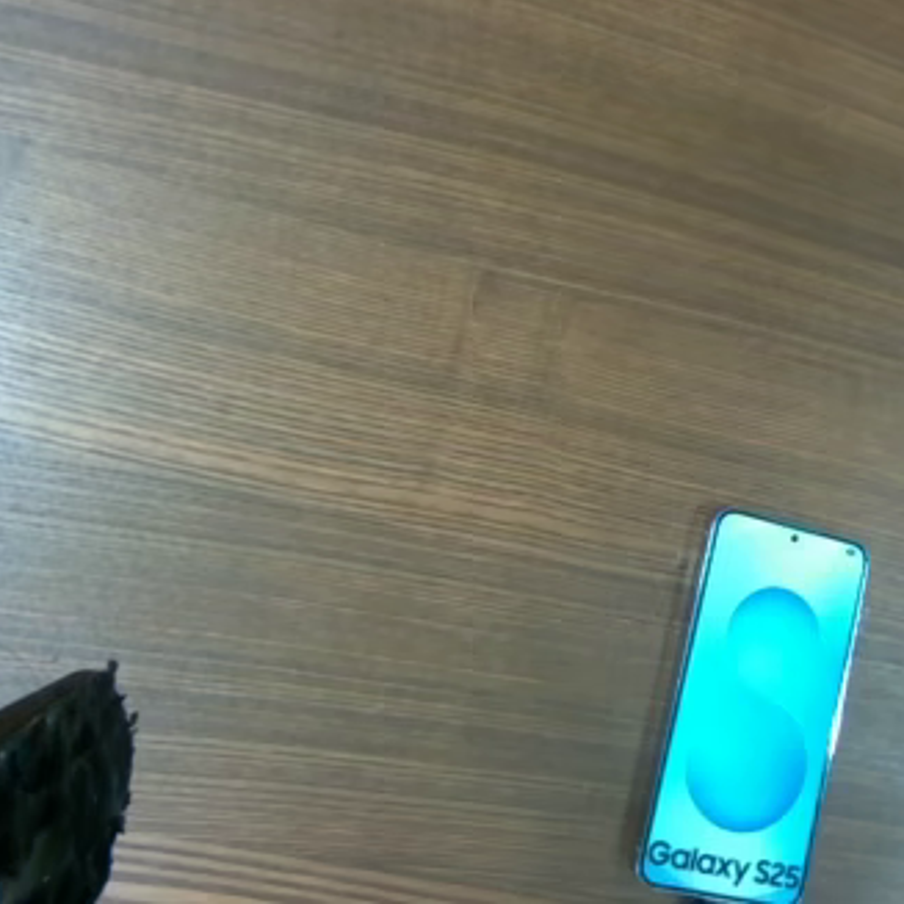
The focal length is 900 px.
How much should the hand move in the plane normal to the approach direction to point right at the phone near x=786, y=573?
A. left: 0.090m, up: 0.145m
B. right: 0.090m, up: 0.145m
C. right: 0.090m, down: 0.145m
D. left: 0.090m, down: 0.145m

C

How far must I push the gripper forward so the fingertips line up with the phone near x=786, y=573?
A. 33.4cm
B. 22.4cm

B

